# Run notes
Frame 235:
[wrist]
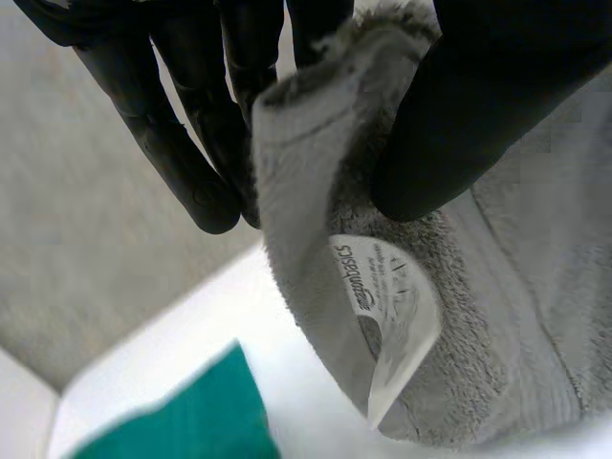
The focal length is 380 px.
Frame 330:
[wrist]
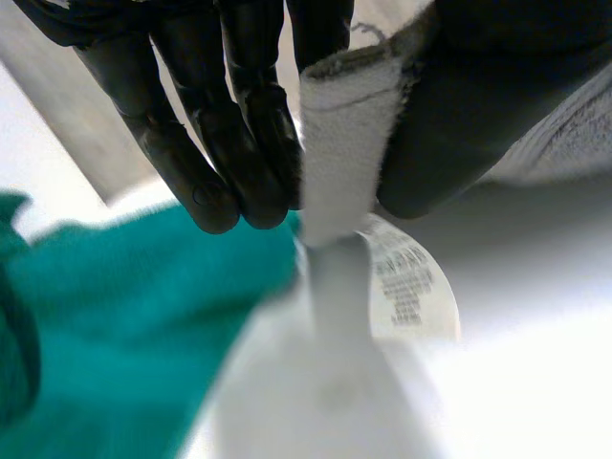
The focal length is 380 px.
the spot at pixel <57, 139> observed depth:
63.8 cm
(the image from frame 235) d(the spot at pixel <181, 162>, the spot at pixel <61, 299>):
64.9 cm
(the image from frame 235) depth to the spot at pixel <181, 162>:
11.8 cm
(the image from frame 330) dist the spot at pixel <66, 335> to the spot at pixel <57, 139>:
53.0 cm
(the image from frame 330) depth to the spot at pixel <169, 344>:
23.4 cm
